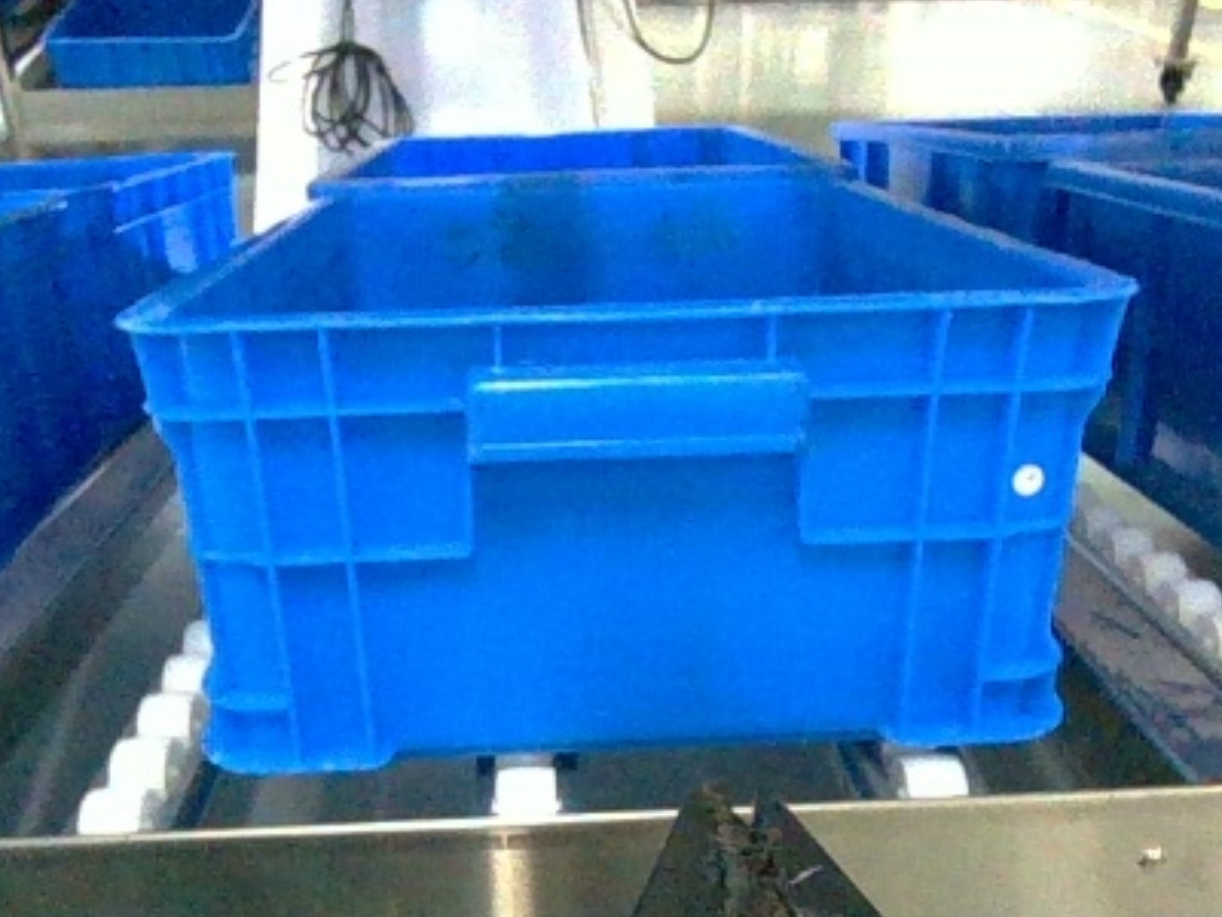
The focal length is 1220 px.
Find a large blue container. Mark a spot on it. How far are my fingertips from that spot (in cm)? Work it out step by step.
Where the fingertips would meet: pixel (680, 909), depth: about 10.1 cm
Large blue container: pixel (560, 460), depth: about 36.6 cm
Ahead = object depth - fingertip depth = 36.6 - 10.1 = 26.5 cm
Right of the fingertips: about -1.2 cm
Down from the fingertips: about -7.5 cm
Distance = sqrt(ahead^2 + right^2 + down^2) = sqrt(26.5^2 + (-1.2)^2 + (-7.5)^2) = 27.6 cm
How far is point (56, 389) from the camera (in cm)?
73.4
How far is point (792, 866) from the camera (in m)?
0.084
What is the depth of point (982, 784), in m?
0.453
